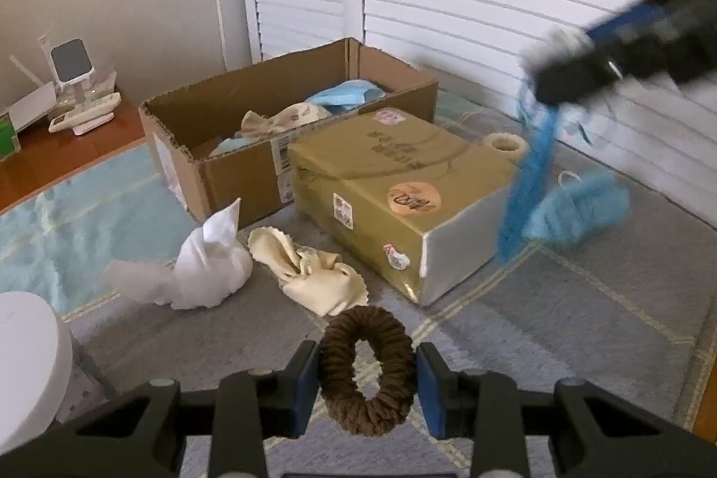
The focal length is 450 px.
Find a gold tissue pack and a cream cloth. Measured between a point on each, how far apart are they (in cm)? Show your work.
Gold tissue pack: at (403, 197), depth ≈ 24.2 cm
Cream cloth: at (313, 271), depth ≈ 25.4 cm
Gap in the image plane ≈ 6.5 cm
Depth gap = 25.4 − 24.2 = 1.2 cm
Straight-line distance = √(gap in the image plane² + depth gap²) = √(6.5² + 1.2²) = 6.6 cm
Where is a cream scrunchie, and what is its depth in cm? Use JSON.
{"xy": [506, 139], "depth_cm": 36.4}
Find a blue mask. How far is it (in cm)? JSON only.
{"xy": [585, 205], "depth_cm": 27.4}
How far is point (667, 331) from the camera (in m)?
0.233
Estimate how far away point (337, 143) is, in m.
0.288
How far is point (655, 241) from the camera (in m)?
0.295
